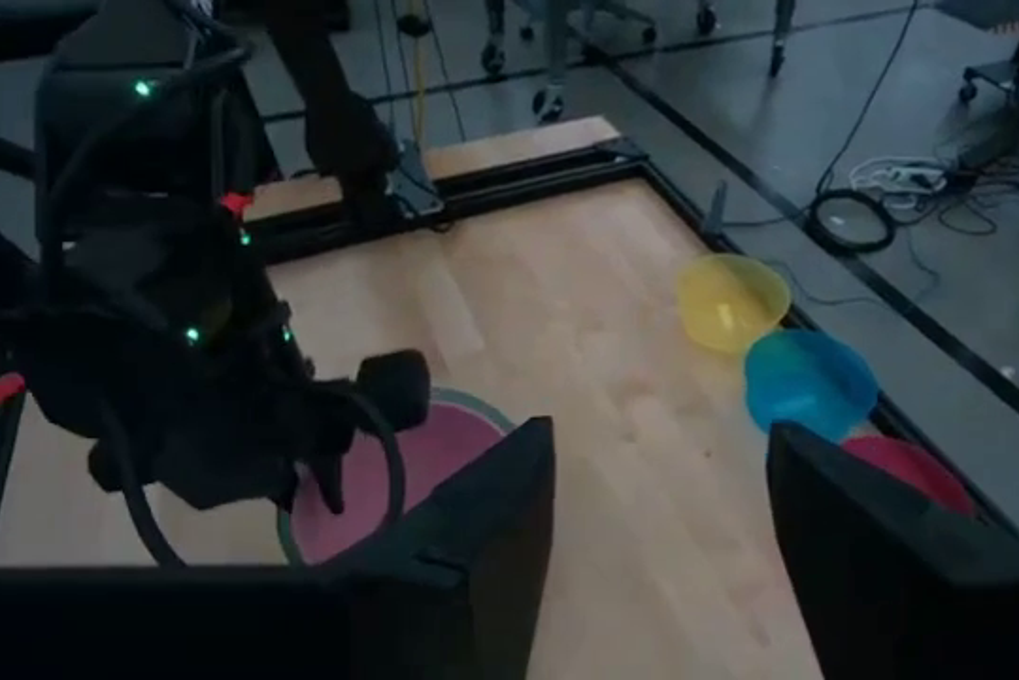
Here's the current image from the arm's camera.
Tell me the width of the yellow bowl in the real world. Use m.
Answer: 0.117 m
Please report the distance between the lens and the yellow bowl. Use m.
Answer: 0.683 m
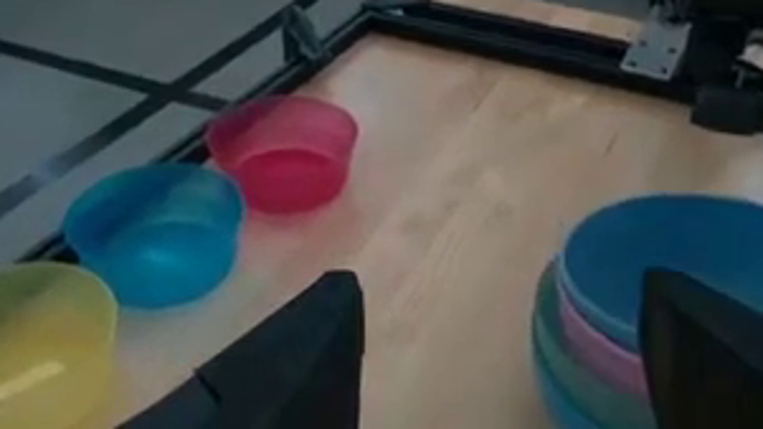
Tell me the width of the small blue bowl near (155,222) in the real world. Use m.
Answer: 0.115 m
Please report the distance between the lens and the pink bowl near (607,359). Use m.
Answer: 0.382 m
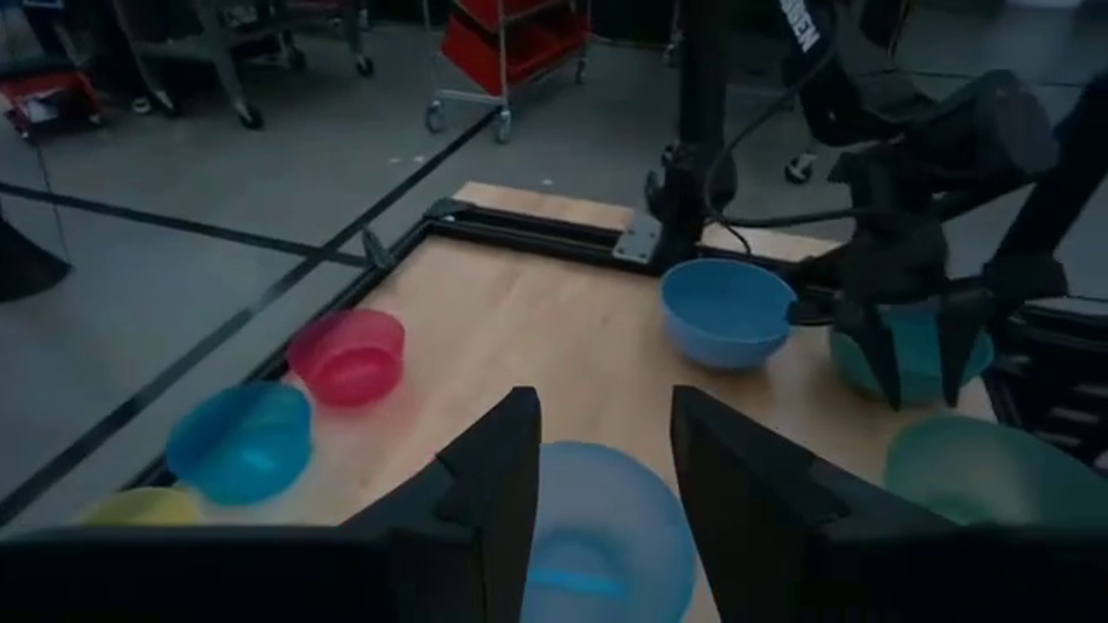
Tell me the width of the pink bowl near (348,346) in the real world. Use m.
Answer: 0.114 m
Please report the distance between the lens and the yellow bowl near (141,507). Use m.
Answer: 0.436 m
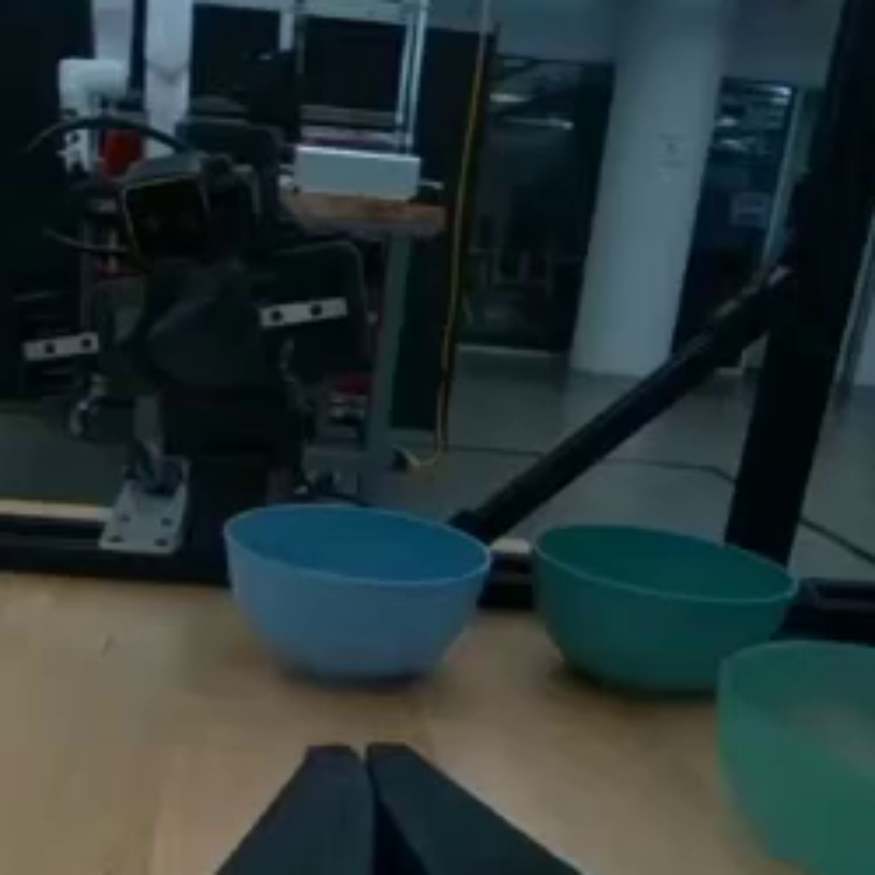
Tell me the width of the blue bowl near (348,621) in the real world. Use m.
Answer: 0.130 m
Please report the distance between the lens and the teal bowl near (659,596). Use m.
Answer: 0.602 m
